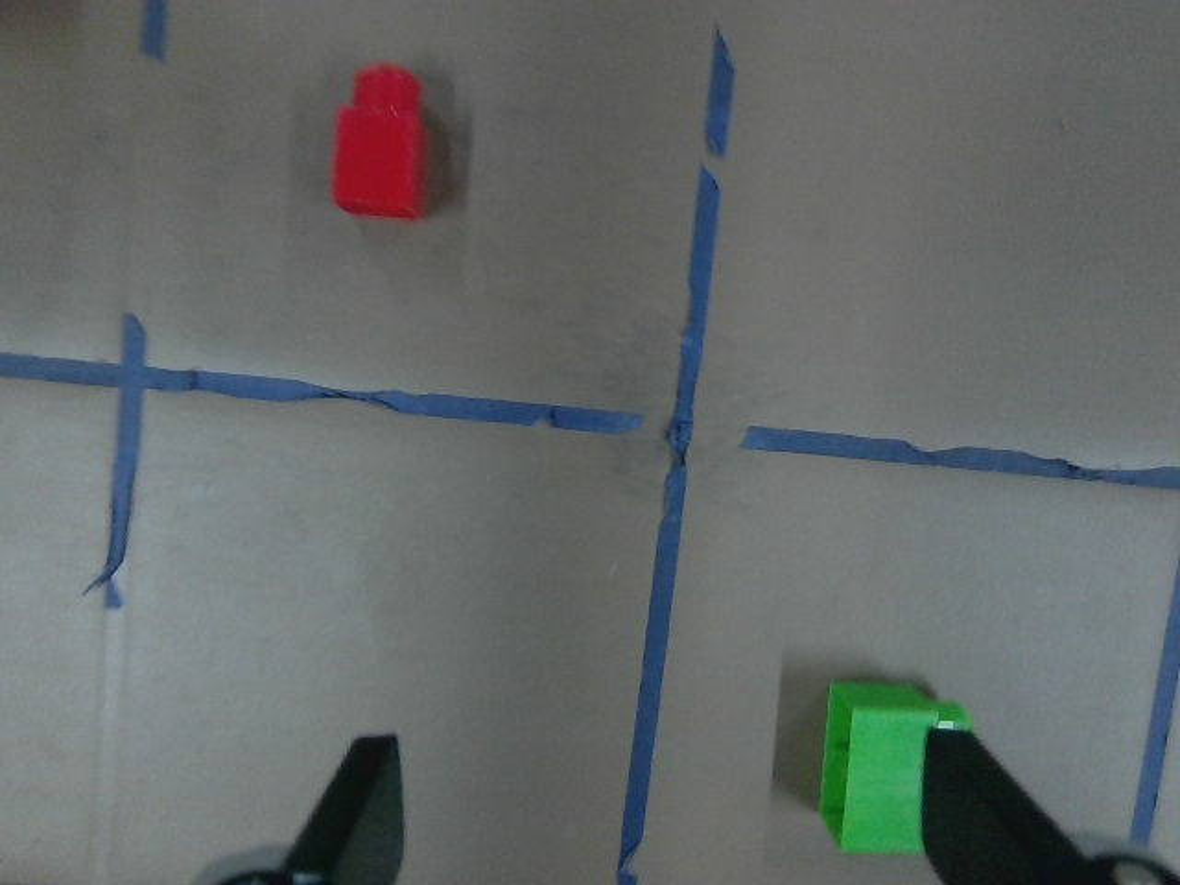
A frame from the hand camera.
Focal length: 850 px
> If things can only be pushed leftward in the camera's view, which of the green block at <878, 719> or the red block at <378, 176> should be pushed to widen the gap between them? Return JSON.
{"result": "the red block"}
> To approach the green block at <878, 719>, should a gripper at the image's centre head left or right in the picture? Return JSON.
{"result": "right"}
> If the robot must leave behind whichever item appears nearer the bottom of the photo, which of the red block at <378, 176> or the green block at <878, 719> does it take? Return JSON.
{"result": "the red block"}
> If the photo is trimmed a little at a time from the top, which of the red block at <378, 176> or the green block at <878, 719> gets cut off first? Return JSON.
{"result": "the red block"}
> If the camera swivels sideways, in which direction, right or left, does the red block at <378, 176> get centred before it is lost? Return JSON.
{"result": "left"}
